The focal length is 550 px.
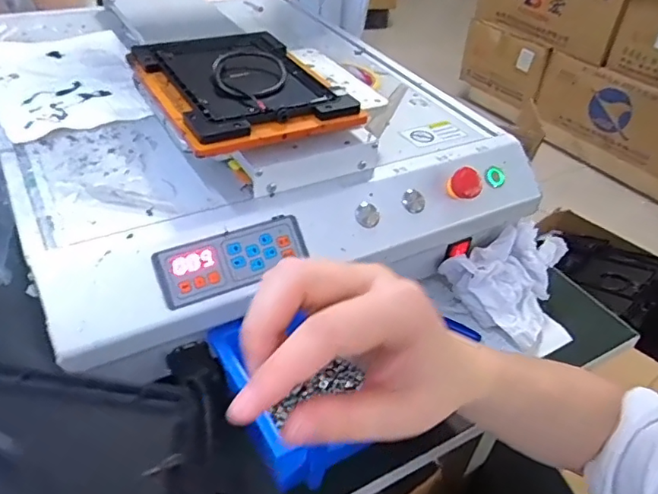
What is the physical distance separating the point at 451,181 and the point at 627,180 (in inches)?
93.32

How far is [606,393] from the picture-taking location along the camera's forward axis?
38.5 cm

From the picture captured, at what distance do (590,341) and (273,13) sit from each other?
641 mm

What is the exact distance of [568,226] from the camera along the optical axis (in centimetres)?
159.1

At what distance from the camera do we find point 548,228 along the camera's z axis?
5.297ft

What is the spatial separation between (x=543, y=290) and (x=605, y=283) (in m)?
0.936

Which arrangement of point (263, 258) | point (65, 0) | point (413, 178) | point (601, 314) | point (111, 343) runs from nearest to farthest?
point (111, 343) < point (263, 258) < point (413, 178) < point (601, 314) < point (65, 0)

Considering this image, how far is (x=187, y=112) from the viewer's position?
0.435m

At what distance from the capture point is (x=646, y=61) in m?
2.236

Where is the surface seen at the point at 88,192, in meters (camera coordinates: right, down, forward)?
(-0.188, -0.042, 0.427)

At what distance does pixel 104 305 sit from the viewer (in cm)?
37.1

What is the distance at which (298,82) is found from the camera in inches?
19.59

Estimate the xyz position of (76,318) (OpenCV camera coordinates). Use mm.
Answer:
(-168, 48, 364)

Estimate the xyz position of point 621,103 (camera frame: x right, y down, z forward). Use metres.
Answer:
(1.247, -0.610, 2.326)

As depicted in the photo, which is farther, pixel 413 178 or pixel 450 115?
pixel 450 115

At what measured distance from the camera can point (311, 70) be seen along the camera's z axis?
555mm

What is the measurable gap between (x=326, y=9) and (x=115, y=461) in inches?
30.68

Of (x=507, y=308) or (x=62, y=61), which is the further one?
(x=62, y=61)

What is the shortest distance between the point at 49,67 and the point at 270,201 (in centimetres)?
33.4

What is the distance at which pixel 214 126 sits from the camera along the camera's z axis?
0.416m

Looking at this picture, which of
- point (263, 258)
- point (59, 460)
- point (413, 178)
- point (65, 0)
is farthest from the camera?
point (65, 0)

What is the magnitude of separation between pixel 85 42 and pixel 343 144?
1.303 feet

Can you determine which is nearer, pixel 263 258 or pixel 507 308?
pixel 263 258
